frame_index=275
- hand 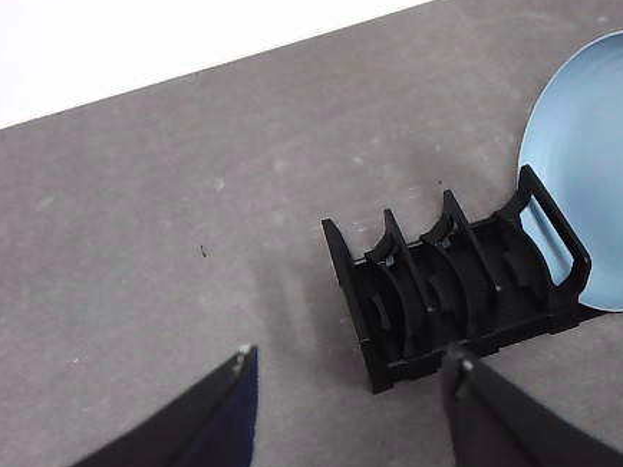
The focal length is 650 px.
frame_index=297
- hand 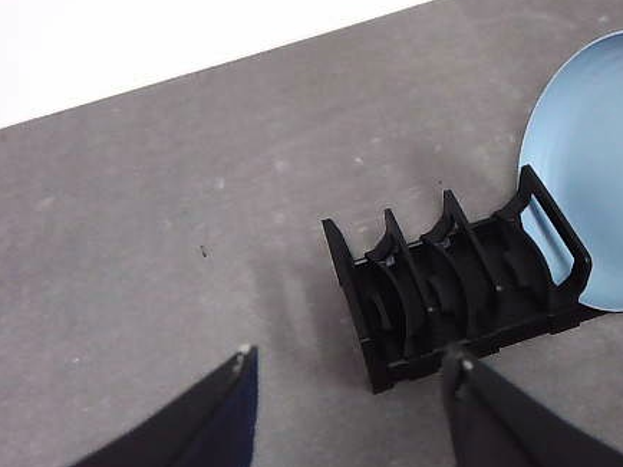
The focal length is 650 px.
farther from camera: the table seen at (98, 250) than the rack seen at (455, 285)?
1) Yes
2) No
1
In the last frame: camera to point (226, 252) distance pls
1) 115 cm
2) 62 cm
2
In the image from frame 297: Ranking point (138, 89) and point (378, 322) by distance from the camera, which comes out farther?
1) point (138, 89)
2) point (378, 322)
1
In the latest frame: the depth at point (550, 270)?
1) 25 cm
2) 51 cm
2
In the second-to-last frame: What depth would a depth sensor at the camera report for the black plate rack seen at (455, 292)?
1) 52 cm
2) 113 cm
1
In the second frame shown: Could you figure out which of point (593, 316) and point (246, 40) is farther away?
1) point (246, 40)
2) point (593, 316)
1
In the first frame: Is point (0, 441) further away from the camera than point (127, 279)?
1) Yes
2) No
2
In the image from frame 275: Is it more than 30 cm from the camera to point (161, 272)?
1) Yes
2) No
1
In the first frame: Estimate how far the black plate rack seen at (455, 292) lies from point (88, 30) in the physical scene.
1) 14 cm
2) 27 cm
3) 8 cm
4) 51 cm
4
